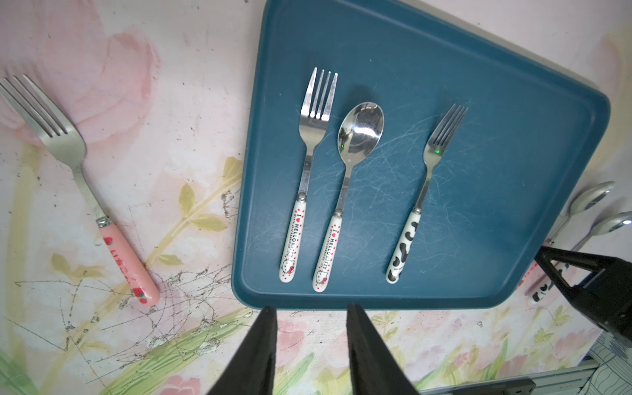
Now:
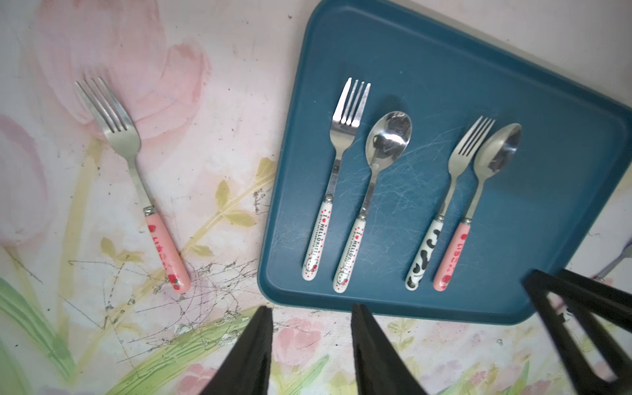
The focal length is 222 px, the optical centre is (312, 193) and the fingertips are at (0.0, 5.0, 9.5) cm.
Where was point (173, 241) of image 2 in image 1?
[135, 253]
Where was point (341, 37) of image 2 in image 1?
[303, 23]
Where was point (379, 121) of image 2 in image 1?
[349, 114]
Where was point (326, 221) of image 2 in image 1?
[301, 220]
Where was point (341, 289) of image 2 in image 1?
[321, 288]
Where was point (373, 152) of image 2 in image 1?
[345, 147]
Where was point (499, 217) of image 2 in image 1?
[476, 204]
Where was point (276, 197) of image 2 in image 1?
[245, 199]
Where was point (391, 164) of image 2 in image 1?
[365, 158]
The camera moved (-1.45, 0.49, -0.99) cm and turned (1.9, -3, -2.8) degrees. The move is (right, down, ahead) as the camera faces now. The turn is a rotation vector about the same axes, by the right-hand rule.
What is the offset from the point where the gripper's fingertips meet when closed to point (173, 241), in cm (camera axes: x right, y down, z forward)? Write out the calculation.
Same point in image 1: (135, 253)
Lens distortion: small
Corrected for the turn = (135, 253) rotated by (-1.9, 3, 2.8) degrees = (149, 250)
Shift in x = 149 - 173 = -24 px
Pixels from centre = 149 - 312 = -163 px
Depth = (focal length * move right - pixels from centre * move ahead) / shift = (222 * (-1.45) - (-163) * (-0.99)) / (-24) = (-321.9 - 161.37) / (-24) = -483.27 / (-24) = 20.1 cm
Right of the camera ≈ -12.7 cm
Down from the camera ≈ 4.1 cm
From the fingertips = (right, down, depth) - fingertips = (-12.7, 4.1, 20.1) - (0.0, 5.0, 9.5) = (-12.7, -0.9, 10.6) cm
If I closed now, would that point be between the fingertips? no
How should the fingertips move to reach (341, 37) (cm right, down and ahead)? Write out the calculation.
Same point in image 1: (303, 23)
Lens distortion: small
Corrected for the turn = (303, 23) rotated by (-1.9, 3, 2.8) degrees = (323, 34)
Shift in x = 323 - 341 = -18 px
Pixels from centre = 323 - 312 = 11 px
Depth = (focal length * move right - pixels from centre * move ahead) / shift = (222 * (-1.45) - 11 * (-0.99)) / (-18) = (-321.9 - (-10.89)) / (-18) = -311.01 / (-18) = 17.3 cm
Right of the camera ≈ 2.2 cm
Down from the camera ≈ -11.4 cm
From the fingertips = (right, down, depth) - fingertips = (2.2, -11.4, 17.3) - (0.0, 5.0, 9.5) = (2.2, -16.4, 7.8) cm
If I closed now, would that point be between the fingertips? no
